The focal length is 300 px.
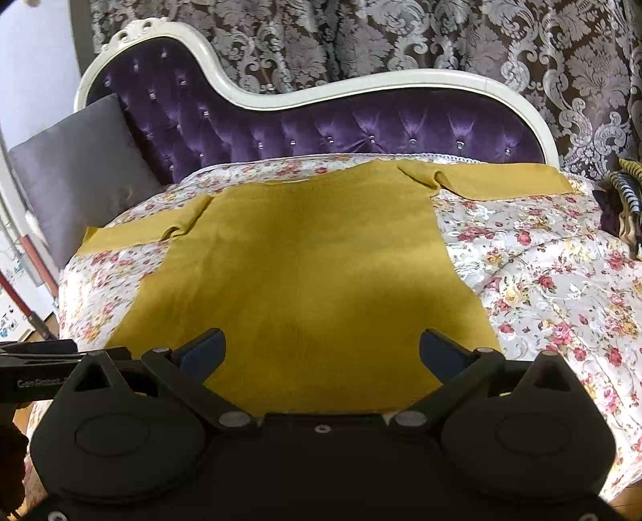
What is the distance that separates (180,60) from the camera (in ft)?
1.995

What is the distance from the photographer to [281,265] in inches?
13.18

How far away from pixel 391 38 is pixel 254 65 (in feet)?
1.114

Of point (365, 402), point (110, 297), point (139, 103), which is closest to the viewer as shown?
point (365, 402)

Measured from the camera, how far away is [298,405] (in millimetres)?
194

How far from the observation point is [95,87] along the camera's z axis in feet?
1.866

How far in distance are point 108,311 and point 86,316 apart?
5.0cm

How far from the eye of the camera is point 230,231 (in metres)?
0.422

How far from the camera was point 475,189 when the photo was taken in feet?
1.359

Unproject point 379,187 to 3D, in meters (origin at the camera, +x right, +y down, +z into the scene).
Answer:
(0.089, -0.116, 0.459)

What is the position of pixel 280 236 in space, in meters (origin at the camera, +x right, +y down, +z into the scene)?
(-0.057, -0.032, 0.388)

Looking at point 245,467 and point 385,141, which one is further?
point 385,141

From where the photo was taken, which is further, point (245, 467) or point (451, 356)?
point (451, 356)

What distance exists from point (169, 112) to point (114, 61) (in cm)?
28.5

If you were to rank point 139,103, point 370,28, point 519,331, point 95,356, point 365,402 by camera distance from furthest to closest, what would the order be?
point 139,103
point 370,28
point 519,331
point 365,402
point 95,356

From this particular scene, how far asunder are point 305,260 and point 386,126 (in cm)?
36.4

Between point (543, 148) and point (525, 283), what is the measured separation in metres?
0.384

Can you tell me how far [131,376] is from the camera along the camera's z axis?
71mm

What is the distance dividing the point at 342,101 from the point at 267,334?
515 millimetres

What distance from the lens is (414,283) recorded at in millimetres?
281

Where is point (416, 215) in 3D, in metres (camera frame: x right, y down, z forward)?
(0.120, -0.058, 0.370)

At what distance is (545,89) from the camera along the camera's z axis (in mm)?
397

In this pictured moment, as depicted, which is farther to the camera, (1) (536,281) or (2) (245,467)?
(1) (536,281)
